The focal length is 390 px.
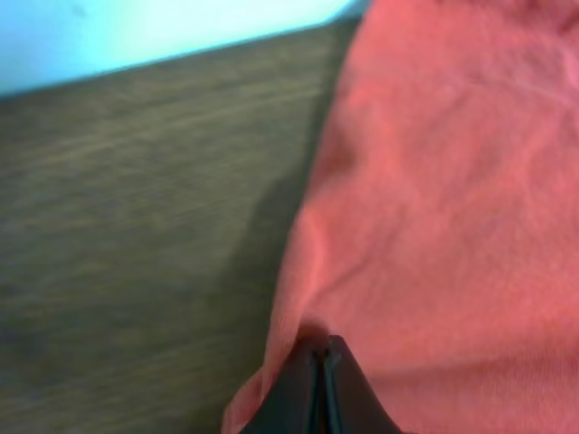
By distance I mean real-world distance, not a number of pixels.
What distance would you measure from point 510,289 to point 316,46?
0.314 feet

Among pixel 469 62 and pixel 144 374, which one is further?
pixel 469 62

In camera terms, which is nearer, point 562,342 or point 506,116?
point 562,342

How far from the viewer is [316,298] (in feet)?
0.349

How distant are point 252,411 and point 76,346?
0.048 m

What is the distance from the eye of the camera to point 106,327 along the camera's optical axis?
105 millimetres

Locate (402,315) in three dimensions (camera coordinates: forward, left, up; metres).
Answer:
(0.105, -0.031, -0.027)

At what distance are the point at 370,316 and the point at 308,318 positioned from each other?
1.7cm

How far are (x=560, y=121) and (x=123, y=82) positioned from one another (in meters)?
0.141

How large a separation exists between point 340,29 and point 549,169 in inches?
3.20

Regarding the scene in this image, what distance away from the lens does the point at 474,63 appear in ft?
0.425

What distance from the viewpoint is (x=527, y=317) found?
10.3cm

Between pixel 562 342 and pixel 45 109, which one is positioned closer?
pixel 562 342

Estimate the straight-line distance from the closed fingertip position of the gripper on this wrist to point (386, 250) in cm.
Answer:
3.5

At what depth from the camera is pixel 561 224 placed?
0.111 meters

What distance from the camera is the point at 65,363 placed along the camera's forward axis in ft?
0.338

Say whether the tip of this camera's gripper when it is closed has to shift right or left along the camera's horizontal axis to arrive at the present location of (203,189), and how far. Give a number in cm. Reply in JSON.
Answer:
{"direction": "left", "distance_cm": 3.2}

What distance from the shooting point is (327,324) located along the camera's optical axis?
0.104 metres

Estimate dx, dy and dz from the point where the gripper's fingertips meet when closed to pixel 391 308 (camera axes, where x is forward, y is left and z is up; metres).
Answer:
(0.010, -0.020, 0.009)

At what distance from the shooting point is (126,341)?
0.104 meters

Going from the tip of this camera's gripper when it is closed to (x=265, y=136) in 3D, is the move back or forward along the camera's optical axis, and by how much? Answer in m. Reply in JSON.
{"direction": "forward", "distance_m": 0.023}

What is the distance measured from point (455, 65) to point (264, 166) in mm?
75

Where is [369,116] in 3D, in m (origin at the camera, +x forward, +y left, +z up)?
(0.122, -0.026, 0.032)

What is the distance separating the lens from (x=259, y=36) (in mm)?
128

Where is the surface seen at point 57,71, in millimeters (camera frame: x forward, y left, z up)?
(122, 69, 43)
